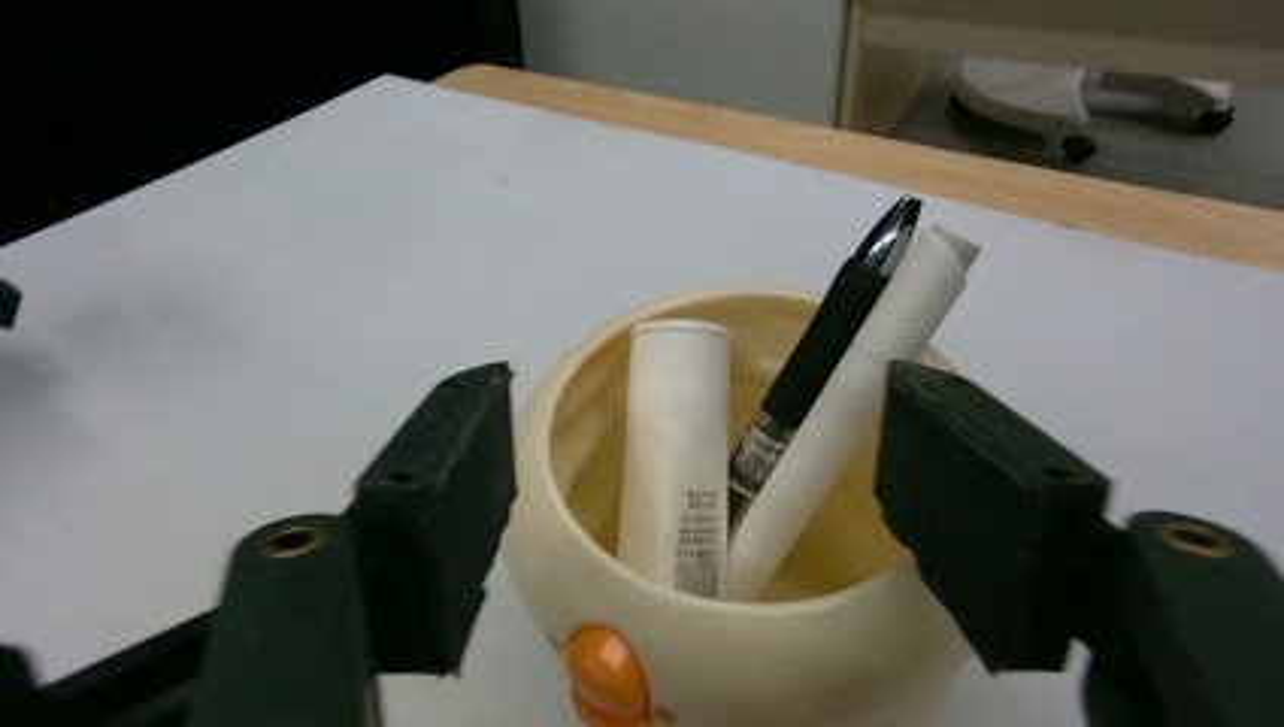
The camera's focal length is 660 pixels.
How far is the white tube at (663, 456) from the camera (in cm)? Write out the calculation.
Actual span ≈ 2.2 cm
Edges: (624, 455), (727, 458)
Span in the image = sqrt((727 - 624)^2 + (458 - 455)^2) = 103 px
Depth = focal length * actual span / span in the image = 660 * 2.2 / 103 = 14.1 cm
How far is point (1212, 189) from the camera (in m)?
1.387
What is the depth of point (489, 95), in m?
0.588
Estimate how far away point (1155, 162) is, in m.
1.486
